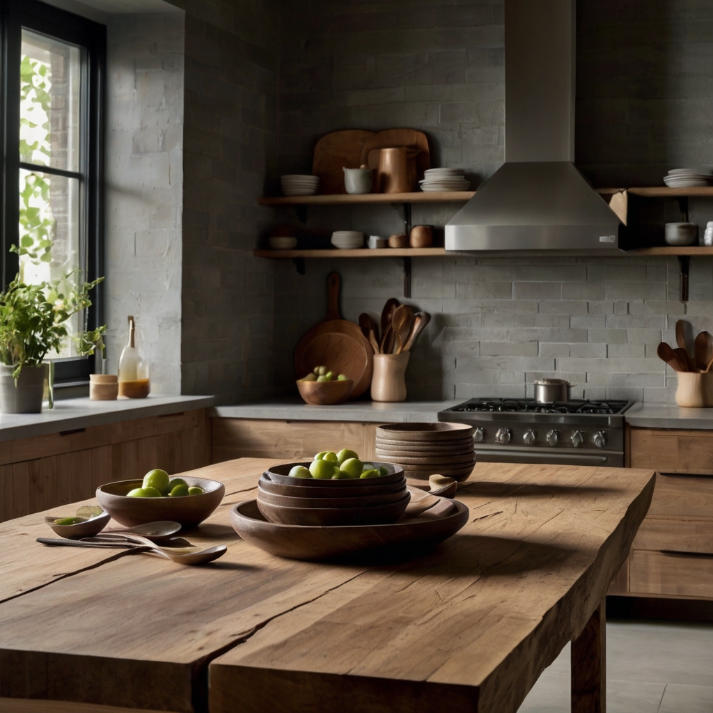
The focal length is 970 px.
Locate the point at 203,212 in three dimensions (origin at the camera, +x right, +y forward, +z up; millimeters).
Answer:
(-727, 4629, 684)

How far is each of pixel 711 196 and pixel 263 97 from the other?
2.32 m

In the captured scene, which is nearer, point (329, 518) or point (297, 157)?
point (329, 518)

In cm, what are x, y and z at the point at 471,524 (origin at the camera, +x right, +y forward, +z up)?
(23, 197, -34)

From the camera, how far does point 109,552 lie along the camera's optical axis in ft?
5.66

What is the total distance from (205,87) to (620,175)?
206 centimetres

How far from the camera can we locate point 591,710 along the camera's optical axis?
7.81 ft

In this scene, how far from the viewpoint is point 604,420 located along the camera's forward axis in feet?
13.4

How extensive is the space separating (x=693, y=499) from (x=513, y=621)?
2.97 metres

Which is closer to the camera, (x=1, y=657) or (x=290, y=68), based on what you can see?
(x=1, y=657)

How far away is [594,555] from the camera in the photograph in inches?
67.1

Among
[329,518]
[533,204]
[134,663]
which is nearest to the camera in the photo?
[134,663]

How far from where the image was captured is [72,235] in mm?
4516

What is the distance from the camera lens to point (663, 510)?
405cm

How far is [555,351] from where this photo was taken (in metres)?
4.94

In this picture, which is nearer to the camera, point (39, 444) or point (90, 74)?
point (39, 444)

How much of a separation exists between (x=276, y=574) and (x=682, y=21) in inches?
162

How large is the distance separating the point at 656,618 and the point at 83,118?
11.3 ft

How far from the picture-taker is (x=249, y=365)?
201 inches

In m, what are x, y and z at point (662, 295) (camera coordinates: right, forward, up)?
(1.50, 4.77, 0.30)

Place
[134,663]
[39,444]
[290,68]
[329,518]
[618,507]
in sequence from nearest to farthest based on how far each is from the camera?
[134,663], [329,518], [618,507], [39,444], [290,68]

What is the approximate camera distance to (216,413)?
450 centimetres

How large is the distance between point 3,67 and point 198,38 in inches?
36.4
